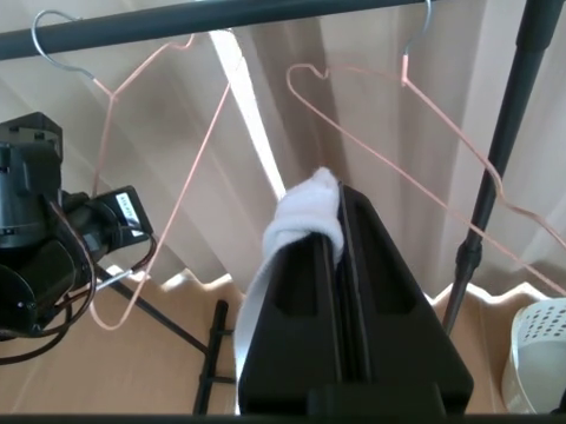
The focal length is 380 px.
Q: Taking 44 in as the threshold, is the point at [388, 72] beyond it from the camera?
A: No.
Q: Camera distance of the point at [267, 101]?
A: 0.715 m.
